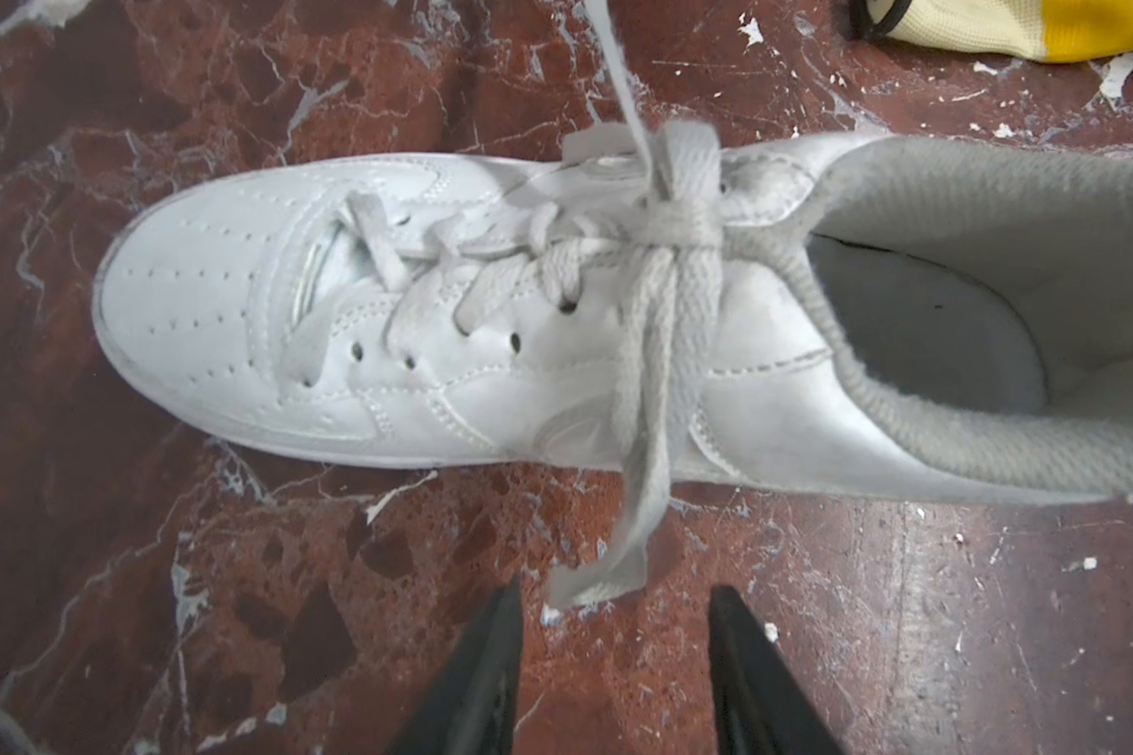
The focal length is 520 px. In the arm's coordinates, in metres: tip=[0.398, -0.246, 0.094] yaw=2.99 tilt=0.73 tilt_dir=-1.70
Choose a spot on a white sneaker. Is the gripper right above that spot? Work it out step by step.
White sneaker: at (553, 277)
Going straight down, the gripper lands at: (615, 549)
Offset right in the picture: about -0.010 m
Offset up in the picture: about 0.057 m
Picture right, in the arm's axes = (cos(yaw), sin(yaw)) = (cos(2.99), sin(2.99)) = (-0.989, 0.151)
Picture up, in the arm's axes = (-sin(yaw), cos(yaw)) = (-0.151, -0.989)
Move = offset right * picture right + offset up * picture up = -0.010 * (-0.989, 0.151) + 0.057 * (-0.151, -0.989) = (0.001, -0.058) m
Goal = tip + move = (0.398, -0.246) + (0.001, -0.058) = (0.399, -0.304) m
Distance to move = sqrt(0.001^2 + (-0.058)^2) = 0.058 m
Lined up (within 0.02 m)? 0.058 >= 0.02, so no
